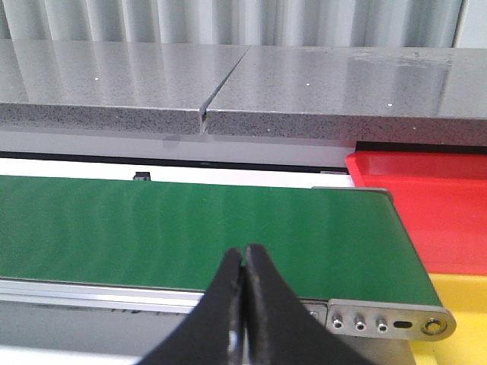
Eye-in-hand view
To end up at the red tray near column 426, row 205, does the yellow tray near column 463, row 320 have to move farther from the camera or closer to it? Answer in JSON.
Answer:
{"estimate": "farther"}
Which horizontal direction in the frame should the gripper slide to get away from the red tray near column 426, row 205? Answer in JSON.
Answer:
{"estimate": "left"}
Which horizontal side of the robot's hand does the yellow tray near column 463, row 320 occupy in the photo? Answer in JSON.
Answer:
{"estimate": "right"}
Considering only down and up in the image, which one backs the gripper off from the yellow tray near column 463, row 320? Answer in JSON.
Answer:
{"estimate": "up"}
With the red tray near column 426, row 205 as the fixed target, is the yellow tray near column 463, row 320 moved down or up in the image? Answer in JSON.
Answer:
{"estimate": "up"}
